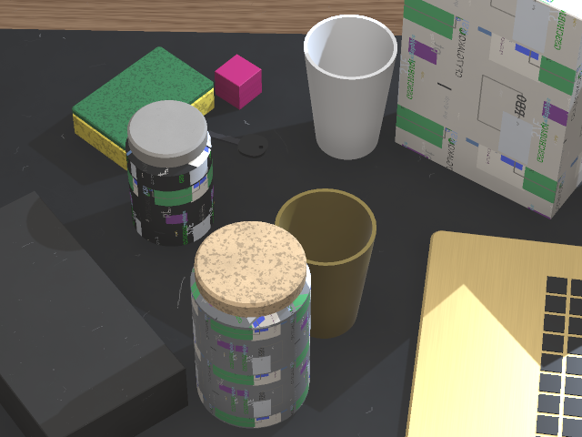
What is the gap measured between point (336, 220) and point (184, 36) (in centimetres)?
31.8

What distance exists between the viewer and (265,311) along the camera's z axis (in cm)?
124.2

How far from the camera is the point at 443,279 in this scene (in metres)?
1.424

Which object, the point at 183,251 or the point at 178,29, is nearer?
the point at 183,251

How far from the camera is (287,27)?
283.3 cm

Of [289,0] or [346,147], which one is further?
[289,0]

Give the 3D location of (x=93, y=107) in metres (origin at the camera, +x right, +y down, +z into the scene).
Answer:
(-0.165, -0.092, 1.520)

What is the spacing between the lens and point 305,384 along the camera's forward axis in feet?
4.398

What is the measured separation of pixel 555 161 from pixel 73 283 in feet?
1.274

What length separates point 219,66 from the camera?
1597 millimetres

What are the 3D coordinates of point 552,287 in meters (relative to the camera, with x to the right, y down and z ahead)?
(0.204, 0.054, 1.418)

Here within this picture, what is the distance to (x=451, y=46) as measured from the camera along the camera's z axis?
141.8 cm

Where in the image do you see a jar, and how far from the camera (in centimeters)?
(170, 173), 139.1 centimeters

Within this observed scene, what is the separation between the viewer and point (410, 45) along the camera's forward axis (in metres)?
1.445

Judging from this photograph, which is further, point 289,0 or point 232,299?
point 289,0

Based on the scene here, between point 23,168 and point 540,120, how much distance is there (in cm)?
43.2

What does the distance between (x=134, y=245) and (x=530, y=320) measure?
0.322 metres

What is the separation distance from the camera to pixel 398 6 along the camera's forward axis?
2.865 m
